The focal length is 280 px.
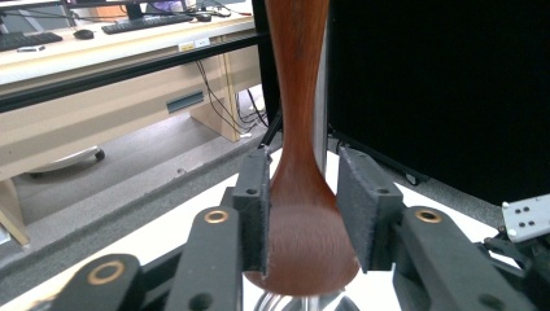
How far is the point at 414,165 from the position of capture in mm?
1149

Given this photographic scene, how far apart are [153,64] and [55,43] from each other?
538 mm

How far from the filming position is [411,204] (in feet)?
1.619

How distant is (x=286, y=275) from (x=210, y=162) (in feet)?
5.358

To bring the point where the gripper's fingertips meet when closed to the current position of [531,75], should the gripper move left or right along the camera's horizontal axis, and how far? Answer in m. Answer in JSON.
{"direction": "right", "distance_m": 0.649}

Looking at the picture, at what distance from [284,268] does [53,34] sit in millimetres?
1674

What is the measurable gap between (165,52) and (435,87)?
1.122 metres

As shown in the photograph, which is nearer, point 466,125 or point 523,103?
point 523,103

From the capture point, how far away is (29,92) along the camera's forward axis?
813 millimetres

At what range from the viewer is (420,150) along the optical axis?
42.60 inches

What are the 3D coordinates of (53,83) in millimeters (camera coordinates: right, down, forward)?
(-676, -221, 852)

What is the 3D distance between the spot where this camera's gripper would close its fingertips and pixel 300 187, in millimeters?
8

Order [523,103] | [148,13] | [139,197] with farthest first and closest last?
[148,13] → [139,197] → [523,103]

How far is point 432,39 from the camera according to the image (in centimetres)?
86.3

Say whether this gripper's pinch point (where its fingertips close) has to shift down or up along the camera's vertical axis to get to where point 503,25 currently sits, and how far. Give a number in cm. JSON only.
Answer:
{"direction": "up", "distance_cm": 34.2}

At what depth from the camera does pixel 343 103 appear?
1295 mm

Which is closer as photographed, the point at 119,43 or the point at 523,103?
the point at 523,103

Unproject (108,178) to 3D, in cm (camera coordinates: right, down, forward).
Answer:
(-96.6, 13.0, 162.0)

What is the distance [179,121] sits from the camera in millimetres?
2166

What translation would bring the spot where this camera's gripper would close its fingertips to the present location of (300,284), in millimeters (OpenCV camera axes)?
(2, 52, 17)

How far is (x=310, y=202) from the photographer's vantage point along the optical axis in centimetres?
12.3

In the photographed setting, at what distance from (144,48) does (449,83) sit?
46.82 inches

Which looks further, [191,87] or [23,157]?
[191,87]

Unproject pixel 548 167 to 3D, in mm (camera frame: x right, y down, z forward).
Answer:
(768, 34, 787)

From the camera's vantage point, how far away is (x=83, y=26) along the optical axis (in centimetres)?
152.1

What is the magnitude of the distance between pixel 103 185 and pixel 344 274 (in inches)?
68.88

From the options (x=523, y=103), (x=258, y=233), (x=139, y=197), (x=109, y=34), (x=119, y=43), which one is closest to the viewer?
(x=258, y=233)
